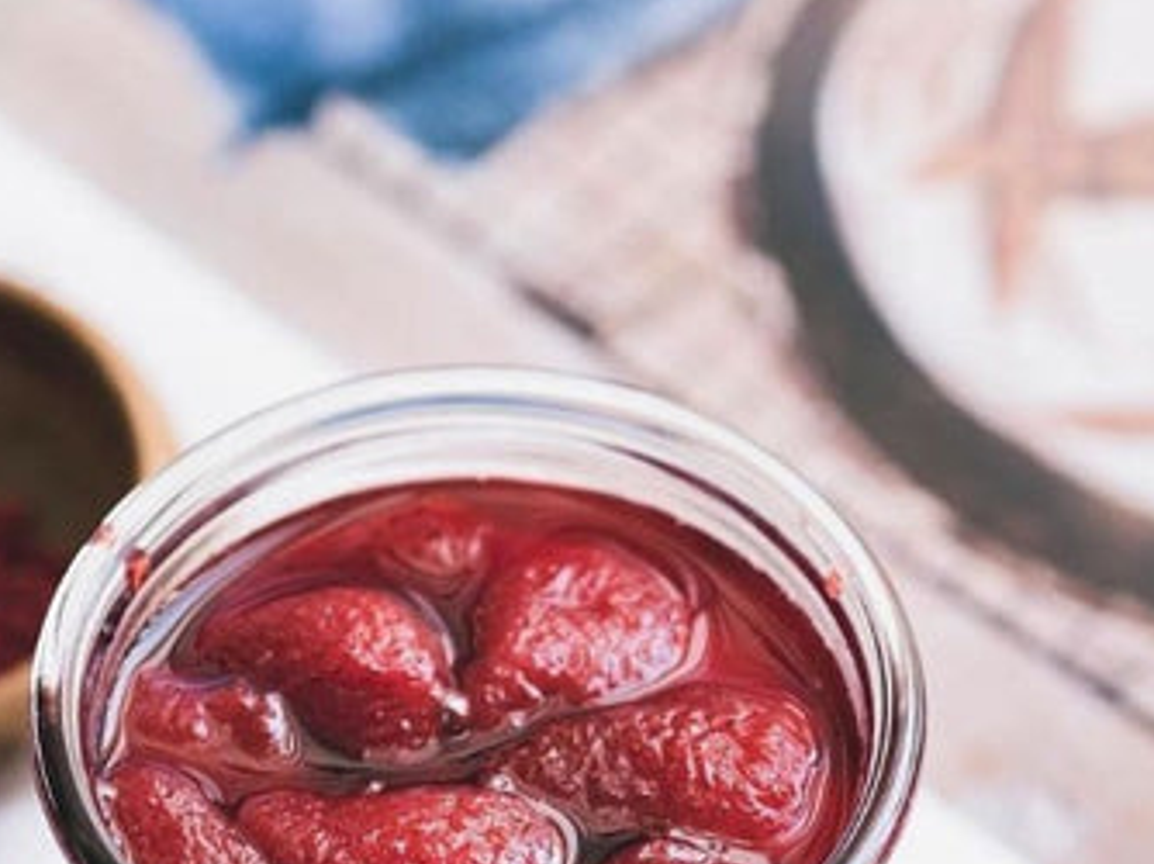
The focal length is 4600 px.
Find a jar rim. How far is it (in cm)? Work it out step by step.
Pixel: (516, 409)
Opposite edges: (32, 679), (924, 727)
Size in pixels = sqrt((924 - 32)^2 + (727 - 679)^2) = 893 px
True size ≈ 8.8 cm
Distance from the camera = focal length * true size / size in pixels = 4600 * 8.8 / 893 = 45.3 cm
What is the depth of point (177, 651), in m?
0.471
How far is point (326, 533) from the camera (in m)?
0.481
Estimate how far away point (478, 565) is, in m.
0.475
